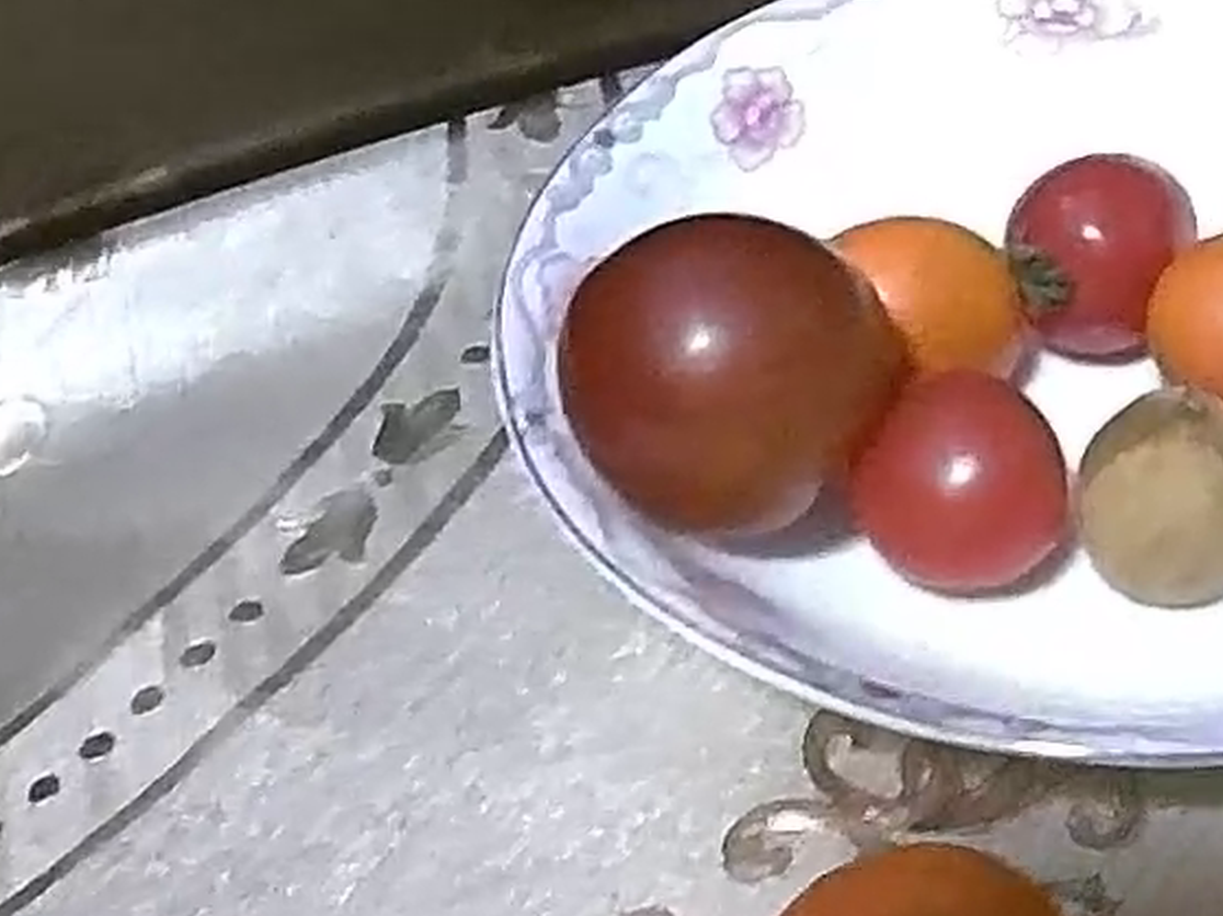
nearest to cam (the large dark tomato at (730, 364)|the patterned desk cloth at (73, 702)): The large dark tomato.
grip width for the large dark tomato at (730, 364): 1.6in.
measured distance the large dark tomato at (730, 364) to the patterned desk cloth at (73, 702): 4.6in.
